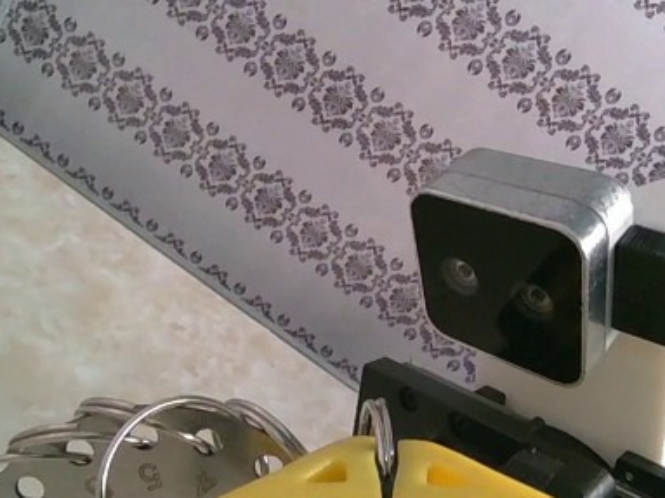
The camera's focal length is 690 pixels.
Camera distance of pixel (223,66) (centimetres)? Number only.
69.2
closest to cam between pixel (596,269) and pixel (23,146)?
pixel (596,269)
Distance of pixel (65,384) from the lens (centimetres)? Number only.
48.6
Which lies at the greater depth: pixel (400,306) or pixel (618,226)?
pixel (400,306)
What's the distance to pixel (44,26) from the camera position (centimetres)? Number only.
72.0
